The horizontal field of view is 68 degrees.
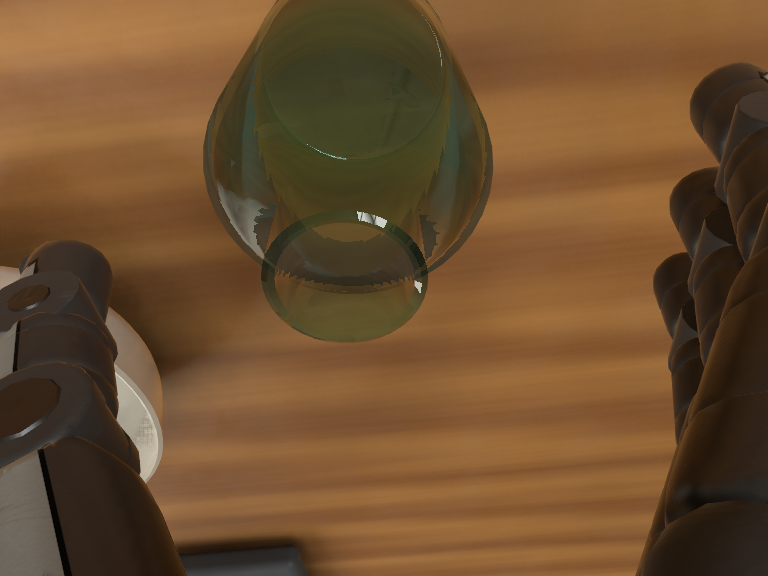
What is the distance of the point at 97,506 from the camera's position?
0.242 feet

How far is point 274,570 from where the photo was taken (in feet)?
1.294

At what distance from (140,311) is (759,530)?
278 mm

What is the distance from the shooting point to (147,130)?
0.727 feet

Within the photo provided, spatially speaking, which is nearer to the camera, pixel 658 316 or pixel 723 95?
pixel 723 95

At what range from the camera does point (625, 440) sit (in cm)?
35.0

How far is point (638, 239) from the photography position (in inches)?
10.21

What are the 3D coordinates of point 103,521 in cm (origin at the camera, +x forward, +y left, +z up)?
(7.2, 3.6, -3.0)

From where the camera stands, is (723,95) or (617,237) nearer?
(723,95)

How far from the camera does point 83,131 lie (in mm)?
221

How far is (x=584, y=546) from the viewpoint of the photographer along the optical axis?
42.8 centimetres

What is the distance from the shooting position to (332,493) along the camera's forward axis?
0.377 m

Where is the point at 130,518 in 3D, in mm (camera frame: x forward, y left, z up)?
(75, 33, -30)

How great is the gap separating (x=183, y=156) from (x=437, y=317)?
0.456ft

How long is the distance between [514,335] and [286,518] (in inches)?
8.49

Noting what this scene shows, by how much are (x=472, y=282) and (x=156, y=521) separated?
21.0 cm

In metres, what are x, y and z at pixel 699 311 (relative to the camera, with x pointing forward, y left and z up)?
(0.101, -0.056, -0.004)

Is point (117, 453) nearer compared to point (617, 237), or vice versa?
point (117, 453)

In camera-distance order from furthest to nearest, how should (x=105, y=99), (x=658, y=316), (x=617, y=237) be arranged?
(x=658, y=316)
(x=617, y=237)
(x=105, y=99)

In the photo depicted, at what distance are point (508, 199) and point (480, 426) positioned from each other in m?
0.153

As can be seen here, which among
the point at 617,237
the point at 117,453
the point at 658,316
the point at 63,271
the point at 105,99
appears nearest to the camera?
the point at 117,453

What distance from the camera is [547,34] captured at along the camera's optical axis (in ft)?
0.669

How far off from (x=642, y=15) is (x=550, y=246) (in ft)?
0.324
